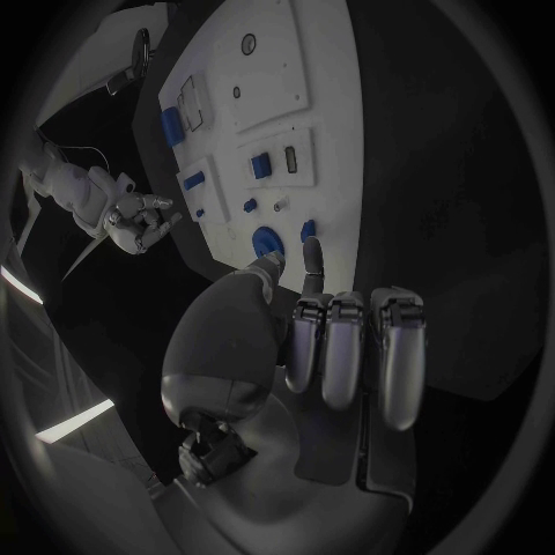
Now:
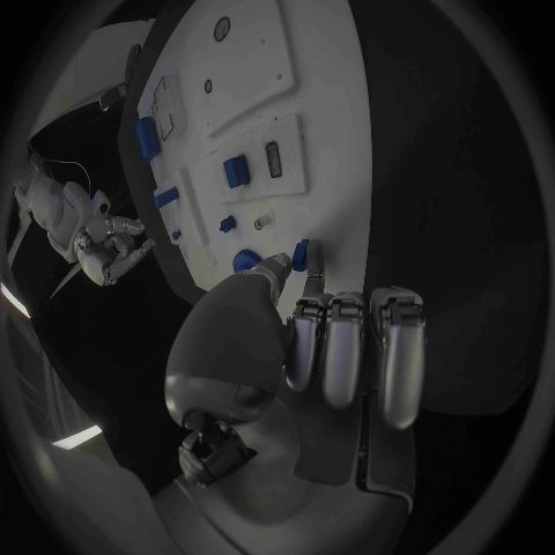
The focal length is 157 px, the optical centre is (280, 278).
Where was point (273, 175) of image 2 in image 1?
[290, 171]
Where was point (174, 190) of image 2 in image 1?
[200, 174]
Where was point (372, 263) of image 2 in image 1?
[364, 242]
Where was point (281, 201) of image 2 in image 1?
[295, 191]
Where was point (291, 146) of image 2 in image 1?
[305, 151]
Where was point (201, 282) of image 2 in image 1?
[219, 255]
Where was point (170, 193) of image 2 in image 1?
[197, 177]
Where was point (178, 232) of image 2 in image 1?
[201, 211]
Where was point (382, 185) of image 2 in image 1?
[371, 184]
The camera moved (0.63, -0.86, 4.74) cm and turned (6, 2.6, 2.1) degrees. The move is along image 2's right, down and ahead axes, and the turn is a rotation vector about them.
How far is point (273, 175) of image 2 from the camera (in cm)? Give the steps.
In image 1: (290, 171)
Lens distortion: too large to triangulate
Depth by eye: about 12.3 cm
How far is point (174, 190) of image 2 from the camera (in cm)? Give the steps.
In image 1: (200, 174)
Lens distortion: too large to triangulate
Depth by eye: about 19.4 cm
